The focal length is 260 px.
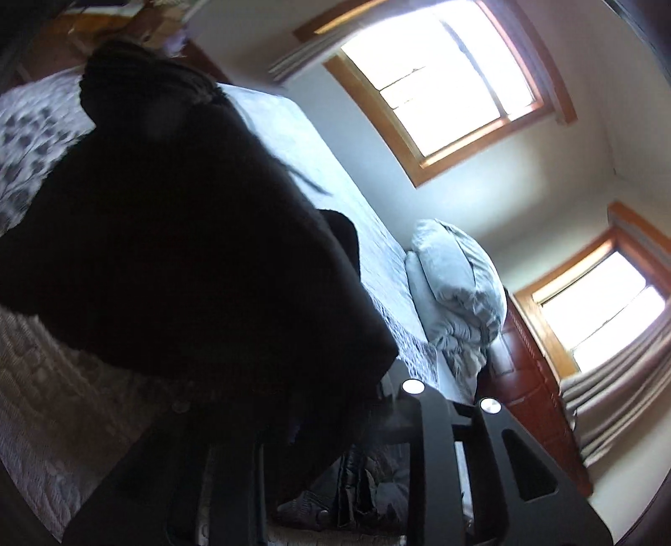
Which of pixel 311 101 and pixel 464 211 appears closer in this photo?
pixel 311 101

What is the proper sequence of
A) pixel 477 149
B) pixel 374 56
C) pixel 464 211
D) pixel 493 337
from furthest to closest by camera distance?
1. pixel 464 211
2. pixel 477 149
3. pixel 374 56
4. pixel 493 337

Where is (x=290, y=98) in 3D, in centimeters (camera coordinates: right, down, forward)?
(-36.9, -141.0, 167.8)

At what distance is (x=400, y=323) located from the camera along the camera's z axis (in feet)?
2.93

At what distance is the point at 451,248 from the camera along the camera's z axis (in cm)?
139.6

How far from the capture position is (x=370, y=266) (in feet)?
3.16

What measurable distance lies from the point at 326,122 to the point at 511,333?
7.066ft

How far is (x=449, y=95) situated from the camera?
1.68m

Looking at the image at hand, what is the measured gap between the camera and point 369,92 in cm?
168.2

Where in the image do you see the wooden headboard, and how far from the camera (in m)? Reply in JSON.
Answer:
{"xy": [541, 378], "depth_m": 1.166}

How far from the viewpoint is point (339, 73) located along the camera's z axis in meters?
1.59

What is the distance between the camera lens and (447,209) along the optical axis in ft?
7.17

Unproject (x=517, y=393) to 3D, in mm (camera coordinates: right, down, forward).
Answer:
(1126, 729, 1196)

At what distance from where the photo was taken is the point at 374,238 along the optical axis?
125.9 cm

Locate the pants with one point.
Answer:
[189,252]

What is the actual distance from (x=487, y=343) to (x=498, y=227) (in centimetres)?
146.1

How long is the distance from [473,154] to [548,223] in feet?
4.15

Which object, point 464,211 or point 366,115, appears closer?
point 366,115

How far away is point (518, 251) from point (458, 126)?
142.4cm
